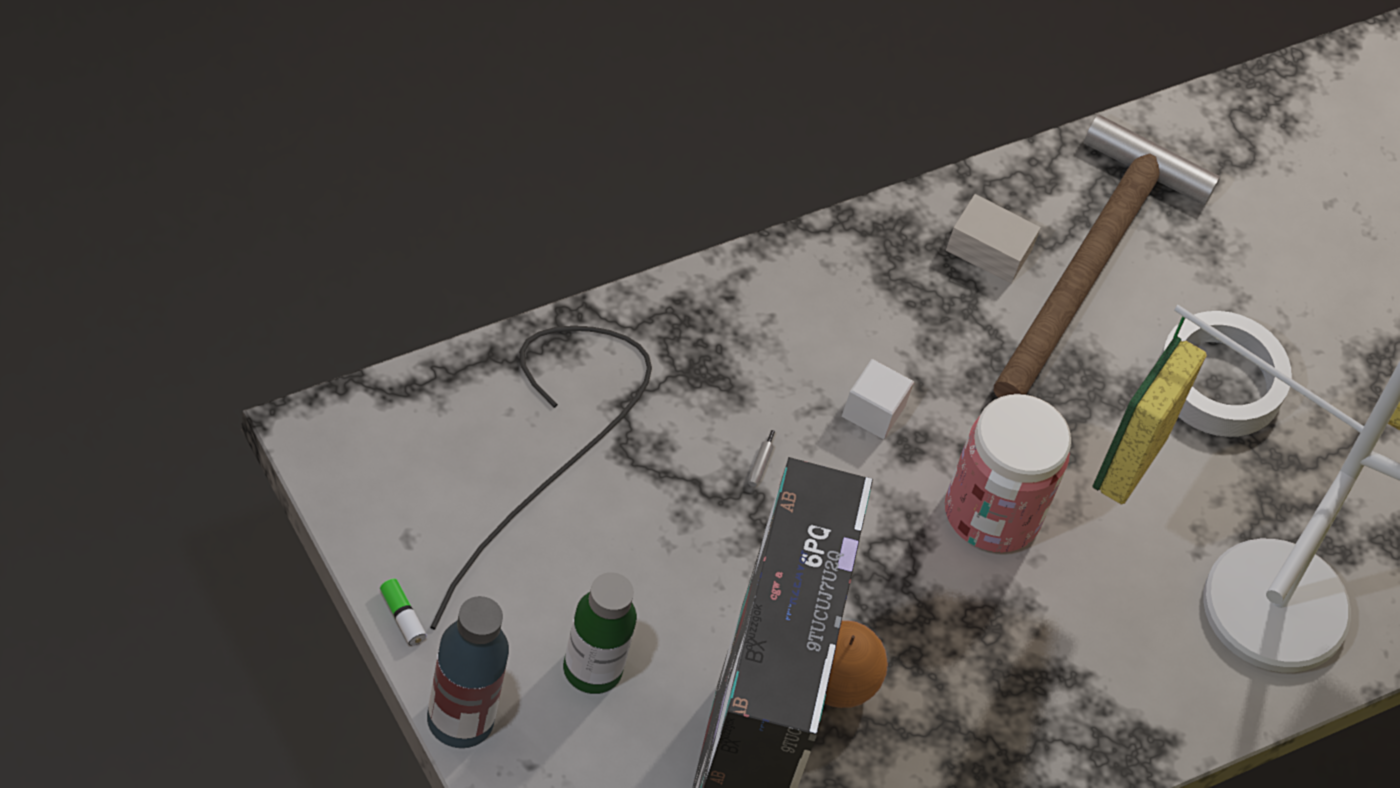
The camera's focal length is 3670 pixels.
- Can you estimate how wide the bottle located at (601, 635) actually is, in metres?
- I'd say 0.04 meters.
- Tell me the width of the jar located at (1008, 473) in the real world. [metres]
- I'd say 0.07 meters.
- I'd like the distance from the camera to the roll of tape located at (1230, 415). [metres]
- The camera is 2.81 meters from the roll of tape located at (1230, 415).
